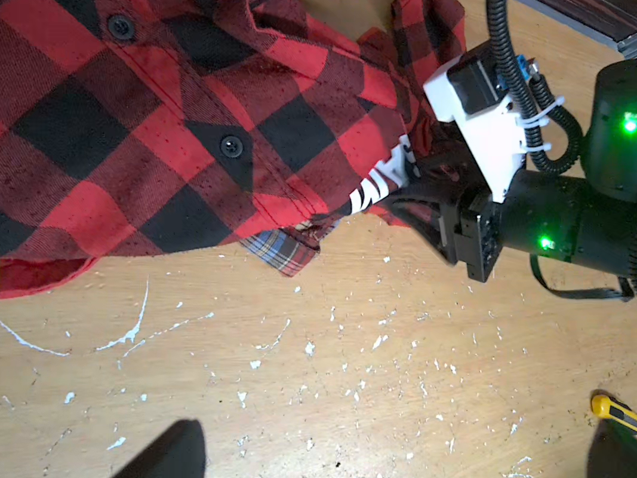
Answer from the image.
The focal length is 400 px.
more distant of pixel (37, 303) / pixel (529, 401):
Pixel (529, 401).
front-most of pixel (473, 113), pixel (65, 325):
Pixel (473, 113).
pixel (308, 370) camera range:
38.8 centimetres.
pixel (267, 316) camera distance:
37.9 centimetres.
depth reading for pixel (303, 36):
28.7 centimetres.
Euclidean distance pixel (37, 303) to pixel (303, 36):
25.7 centimetres.
